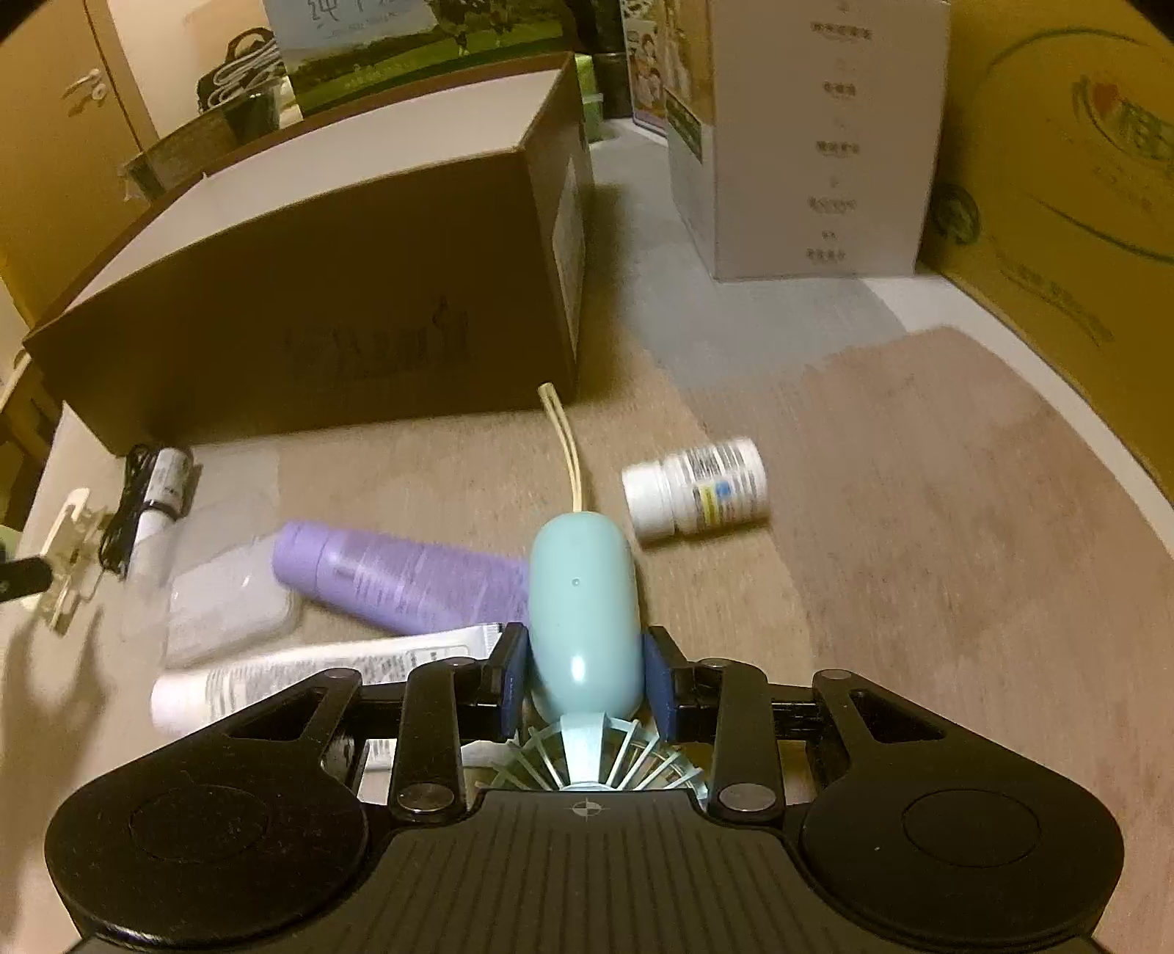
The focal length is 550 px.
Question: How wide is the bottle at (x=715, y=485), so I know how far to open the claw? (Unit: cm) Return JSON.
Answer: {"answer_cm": 3}

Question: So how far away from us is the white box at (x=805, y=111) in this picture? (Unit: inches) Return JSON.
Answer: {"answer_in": 8}

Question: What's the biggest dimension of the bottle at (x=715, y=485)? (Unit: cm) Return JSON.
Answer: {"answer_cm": 5}

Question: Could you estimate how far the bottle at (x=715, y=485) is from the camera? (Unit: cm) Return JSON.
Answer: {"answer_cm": 18}

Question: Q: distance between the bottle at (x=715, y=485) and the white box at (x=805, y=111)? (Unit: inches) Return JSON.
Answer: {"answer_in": 8}

